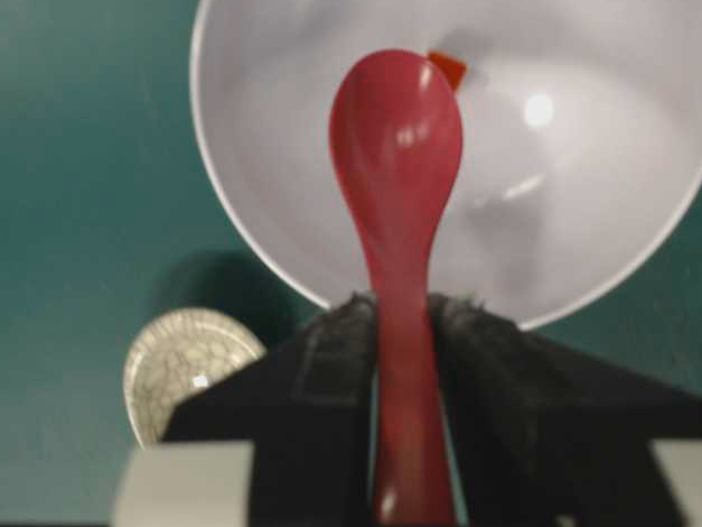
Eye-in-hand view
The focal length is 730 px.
In this image, is pixel [441, 267] over 200 millimetres away from the camera? Write 1 for yes and 0 for no. 1
In this image, is pixel [590, 268] over 430 millimetres away from the camera? Write 1 for yes and 0 for no. 0
In this image, is pixel [78, 93] over 160 millimetres away from the camera? Write 1 for yes and 0 for no. 1
In this image, is pixel [55, 310] over 200 millimetres away from the camera? Write 1 for yes and 0 for no. 1
In this image, is pixel [243, 193] over 100 millimetres away from the camera? Write 1 for yes and 0 for no. 1
In this image, is pixel [34, 443] over 700 millimetres away from the camera? Write 1 for yes and 0 for no. 0
